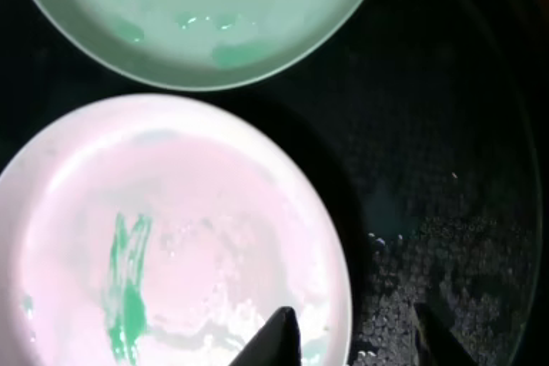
Operator: Pretend the robot grabs the black tray seen at (x=424, y=117) and brings it to the smeared plate seen at (x=157, y=234). Does the gripper carry it left or right in the frame?
Robot: left
Operator: Hey, in this wrist-cam shot, is the smeared plate seen at (x=157, y=234) down or up from the black tray seen at (x=424, y=117)?
Robot: down
